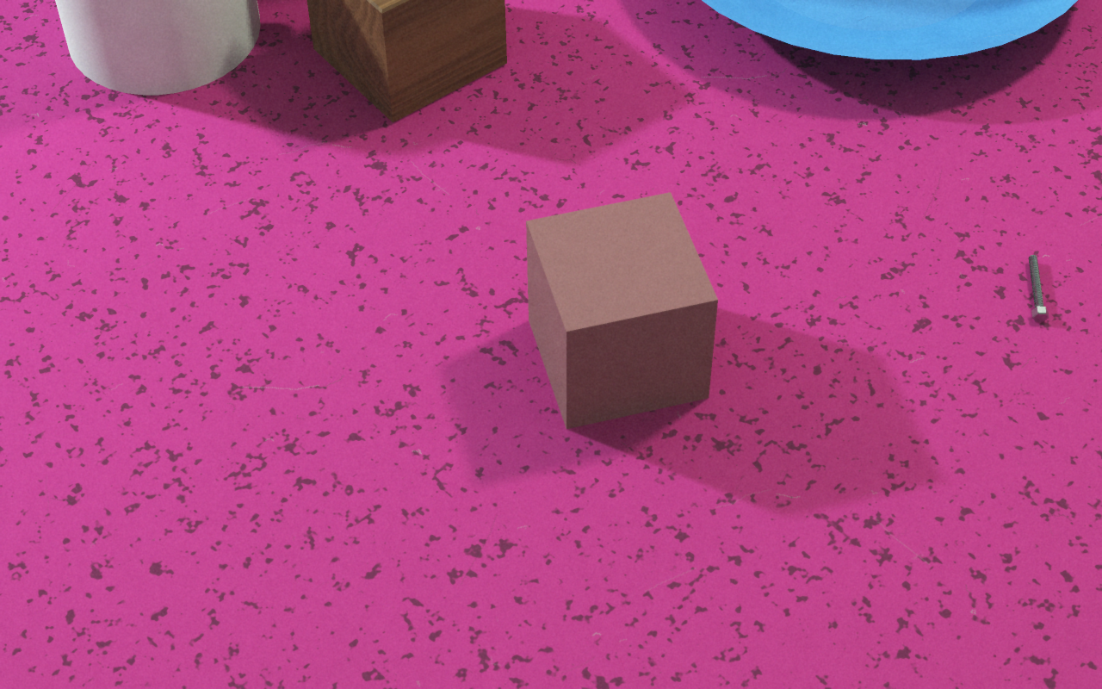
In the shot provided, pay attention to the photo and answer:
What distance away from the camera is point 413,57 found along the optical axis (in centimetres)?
64.4

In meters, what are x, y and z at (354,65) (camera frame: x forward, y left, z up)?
(0.662, 0.072, 0.102)

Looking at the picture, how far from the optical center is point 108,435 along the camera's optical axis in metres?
0.57

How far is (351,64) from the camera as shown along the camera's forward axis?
26.09 inches

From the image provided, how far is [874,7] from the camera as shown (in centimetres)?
69.4

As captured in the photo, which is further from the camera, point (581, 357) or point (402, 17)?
point (402, 17)

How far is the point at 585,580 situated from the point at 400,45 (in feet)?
0.70

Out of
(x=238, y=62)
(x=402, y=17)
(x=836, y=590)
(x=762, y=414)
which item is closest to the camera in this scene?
(x=836, y=590)

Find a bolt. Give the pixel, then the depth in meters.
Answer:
(1039, 308), 0.593 meters

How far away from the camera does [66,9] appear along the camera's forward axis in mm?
654

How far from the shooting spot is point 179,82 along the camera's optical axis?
0.67 m

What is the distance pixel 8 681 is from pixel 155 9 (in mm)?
250

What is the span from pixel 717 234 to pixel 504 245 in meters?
0.07

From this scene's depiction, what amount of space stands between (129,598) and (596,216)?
182 mm

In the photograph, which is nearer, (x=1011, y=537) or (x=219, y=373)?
(x=1011, y=537)

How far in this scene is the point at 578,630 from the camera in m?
0.52

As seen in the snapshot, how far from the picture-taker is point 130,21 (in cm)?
64.4

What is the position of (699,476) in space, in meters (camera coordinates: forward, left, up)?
(0.556, -0.046, -0.041)
